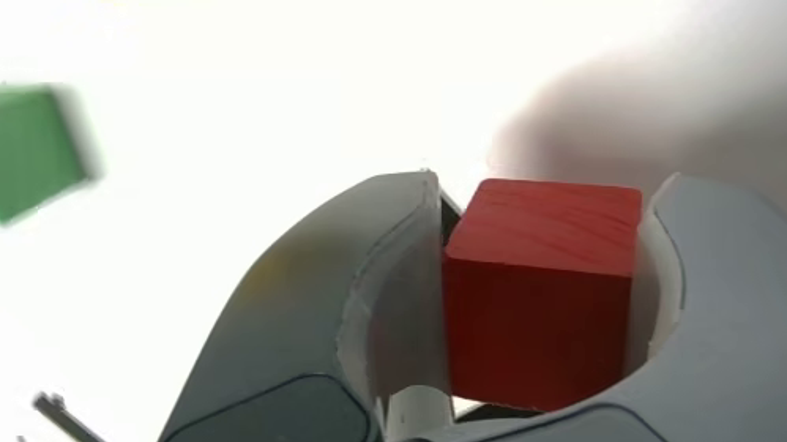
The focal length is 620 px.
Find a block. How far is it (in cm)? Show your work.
Pixel: (8, 158)
Opposite edges: (11, 89), (11, 217)
Apparent span = 217 - 89 = 128 px
Actual span: about 4.8 cm
Distance from the camera = focal length * actual span / apparent span = 620 * 4.8 / 128 = 23.2 cm
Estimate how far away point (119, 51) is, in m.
0.215
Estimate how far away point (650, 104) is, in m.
0.175
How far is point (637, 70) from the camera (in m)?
0.172
